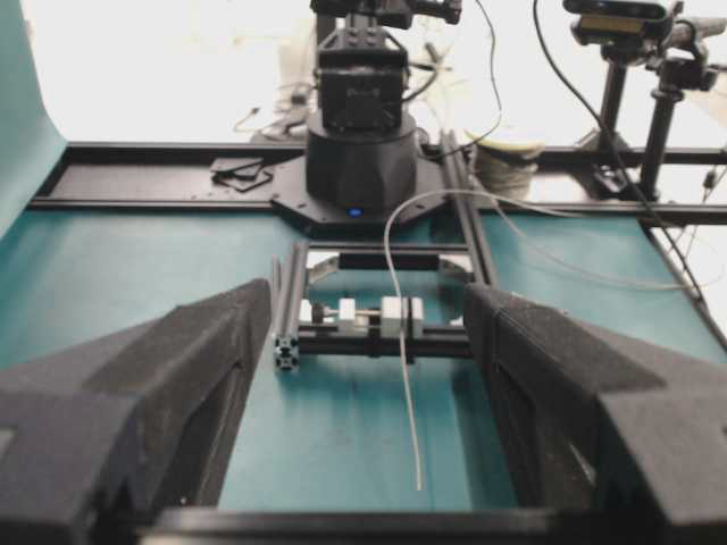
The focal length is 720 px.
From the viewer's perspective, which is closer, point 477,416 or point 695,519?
point 695,519

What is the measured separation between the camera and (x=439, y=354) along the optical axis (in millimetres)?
571

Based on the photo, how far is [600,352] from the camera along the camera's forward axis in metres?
0.109

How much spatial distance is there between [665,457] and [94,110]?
3.680 ft

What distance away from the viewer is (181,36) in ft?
4.871

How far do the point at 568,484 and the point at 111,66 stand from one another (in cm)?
132.1

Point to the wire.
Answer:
(407, 386)

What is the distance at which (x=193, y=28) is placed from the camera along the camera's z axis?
1.595 m

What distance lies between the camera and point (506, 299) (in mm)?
143

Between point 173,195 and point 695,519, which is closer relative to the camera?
point 695,519

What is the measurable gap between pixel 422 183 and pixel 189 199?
268mm

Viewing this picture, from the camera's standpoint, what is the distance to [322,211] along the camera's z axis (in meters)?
0.776

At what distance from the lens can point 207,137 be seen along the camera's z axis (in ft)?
3.298

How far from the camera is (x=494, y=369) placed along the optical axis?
0.143 m

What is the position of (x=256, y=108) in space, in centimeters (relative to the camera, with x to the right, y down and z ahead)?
(-14.6, -24.4, 110.4)

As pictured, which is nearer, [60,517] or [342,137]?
[60,517]

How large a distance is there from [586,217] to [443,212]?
6.39 inches

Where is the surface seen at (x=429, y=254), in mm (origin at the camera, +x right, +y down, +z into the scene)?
(74, -12, 687)
